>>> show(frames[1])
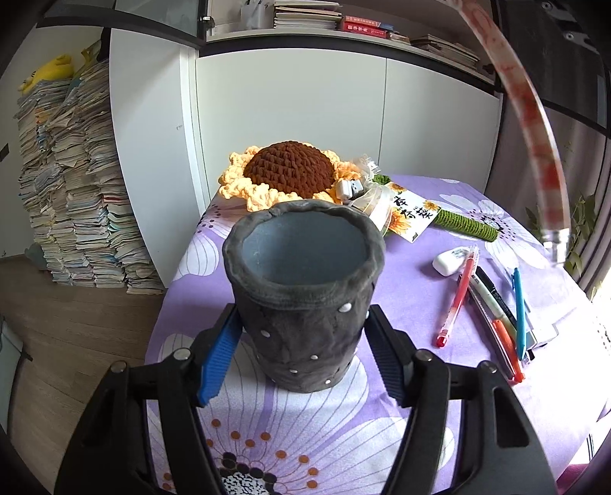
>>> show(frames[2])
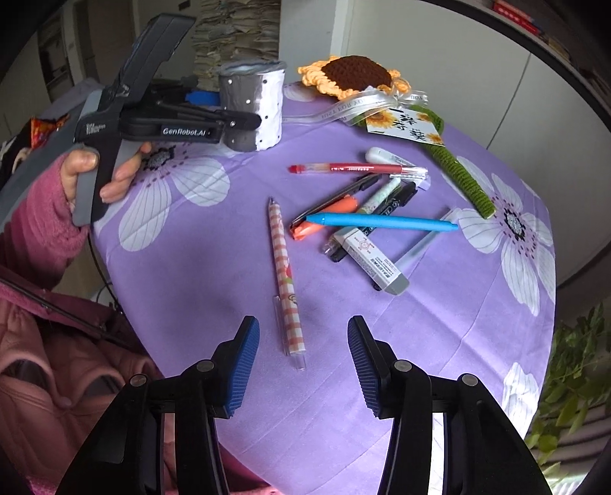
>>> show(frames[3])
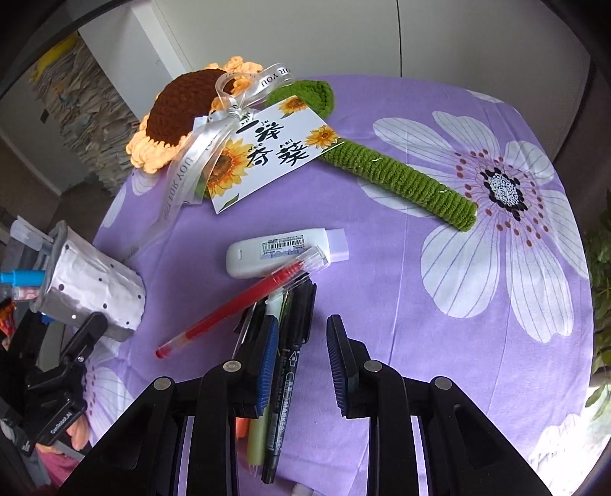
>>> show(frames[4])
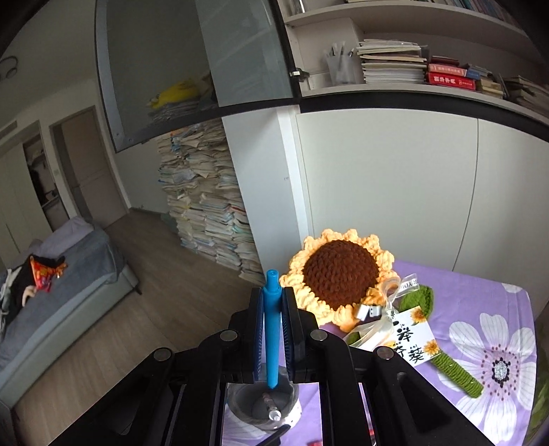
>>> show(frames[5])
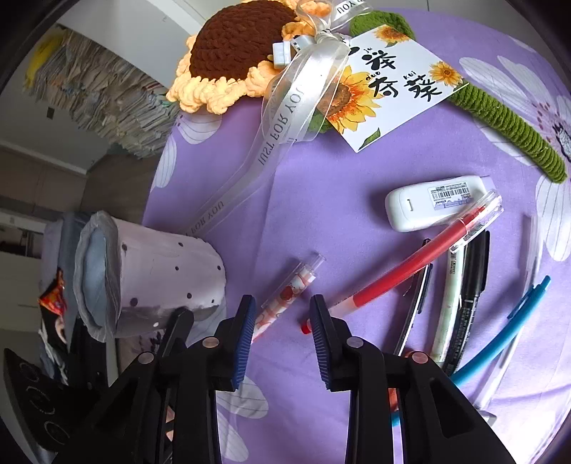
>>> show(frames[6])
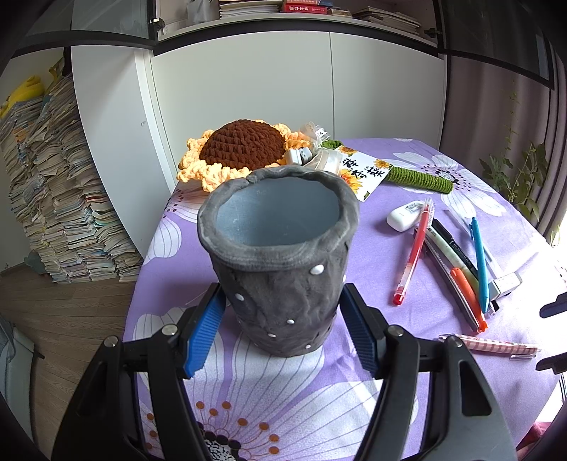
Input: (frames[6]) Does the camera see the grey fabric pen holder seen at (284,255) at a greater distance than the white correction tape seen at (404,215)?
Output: No.
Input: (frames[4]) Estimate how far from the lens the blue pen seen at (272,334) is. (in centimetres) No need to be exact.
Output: 12
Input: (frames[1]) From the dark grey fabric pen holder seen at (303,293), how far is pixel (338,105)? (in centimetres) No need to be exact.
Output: 63
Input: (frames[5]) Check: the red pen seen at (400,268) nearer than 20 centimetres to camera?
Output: Yes.
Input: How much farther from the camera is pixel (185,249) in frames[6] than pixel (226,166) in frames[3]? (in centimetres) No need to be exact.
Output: 4
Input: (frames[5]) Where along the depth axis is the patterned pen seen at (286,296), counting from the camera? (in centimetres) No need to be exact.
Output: 14
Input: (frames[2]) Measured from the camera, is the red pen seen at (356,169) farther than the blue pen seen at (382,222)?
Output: Yes.
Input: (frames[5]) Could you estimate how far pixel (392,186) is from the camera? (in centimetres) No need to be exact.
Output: 12
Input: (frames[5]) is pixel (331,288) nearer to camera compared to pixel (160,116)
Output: Yes.
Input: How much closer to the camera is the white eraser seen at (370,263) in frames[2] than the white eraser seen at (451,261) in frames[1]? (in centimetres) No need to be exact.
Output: 6
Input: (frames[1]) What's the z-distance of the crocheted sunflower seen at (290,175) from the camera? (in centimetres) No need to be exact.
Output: 28
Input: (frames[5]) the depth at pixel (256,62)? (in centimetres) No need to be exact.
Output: 15
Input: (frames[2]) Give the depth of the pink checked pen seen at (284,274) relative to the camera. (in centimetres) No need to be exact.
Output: 16
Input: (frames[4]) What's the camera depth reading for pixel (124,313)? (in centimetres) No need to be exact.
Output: 109
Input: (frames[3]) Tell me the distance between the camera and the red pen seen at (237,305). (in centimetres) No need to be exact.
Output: 14
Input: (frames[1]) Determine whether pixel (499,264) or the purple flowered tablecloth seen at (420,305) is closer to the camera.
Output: purple flowered tablecloth seen at (420,305)
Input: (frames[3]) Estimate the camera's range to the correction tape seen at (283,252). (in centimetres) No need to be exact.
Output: 14
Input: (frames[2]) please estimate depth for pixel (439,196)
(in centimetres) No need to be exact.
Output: 23
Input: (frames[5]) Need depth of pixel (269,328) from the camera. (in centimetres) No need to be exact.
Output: 15
